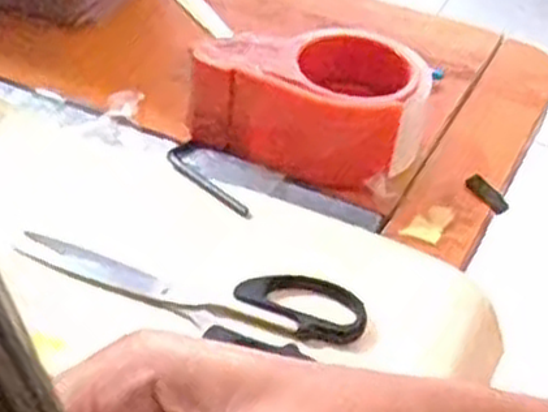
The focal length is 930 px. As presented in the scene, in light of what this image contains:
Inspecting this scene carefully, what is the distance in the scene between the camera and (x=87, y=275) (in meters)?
0.52

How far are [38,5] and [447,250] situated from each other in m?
0.38

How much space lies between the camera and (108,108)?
24.15 inches

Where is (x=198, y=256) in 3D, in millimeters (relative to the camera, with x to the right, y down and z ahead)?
(-43, 28, 527)

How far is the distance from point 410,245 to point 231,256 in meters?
0.10

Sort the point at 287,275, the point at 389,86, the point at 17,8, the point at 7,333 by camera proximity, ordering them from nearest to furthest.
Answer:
1. the point at 7,333
2. the point at 287,275
3. the point at 389,86
4. the point at 17,8

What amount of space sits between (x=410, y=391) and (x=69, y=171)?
1.078ft

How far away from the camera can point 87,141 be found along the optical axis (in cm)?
59.6

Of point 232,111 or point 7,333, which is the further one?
point 232,111

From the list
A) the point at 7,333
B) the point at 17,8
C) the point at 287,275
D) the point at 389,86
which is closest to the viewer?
the point at 7,333

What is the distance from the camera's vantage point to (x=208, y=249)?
0.53 m

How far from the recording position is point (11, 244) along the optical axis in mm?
540

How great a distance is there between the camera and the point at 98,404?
0.28 m

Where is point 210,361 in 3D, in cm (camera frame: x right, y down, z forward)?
(-2.0, 4.8, 28.6)

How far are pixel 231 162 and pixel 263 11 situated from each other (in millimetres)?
227

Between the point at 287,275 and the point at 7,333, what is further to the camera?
the point at 287,275

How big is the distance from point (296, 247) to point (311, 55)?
123 mm

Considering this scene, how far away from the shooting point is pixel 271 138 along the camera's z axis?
56.5 cm

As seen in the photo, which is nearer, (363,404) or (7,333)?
(7,333)

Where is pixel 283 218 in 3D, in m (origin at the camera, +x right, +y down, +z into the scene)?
(0.005, 0.007, 0.536)

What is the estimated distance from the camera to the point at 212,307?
0.49 meters

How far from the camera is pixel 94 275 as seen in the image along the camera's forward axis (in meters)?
0.52
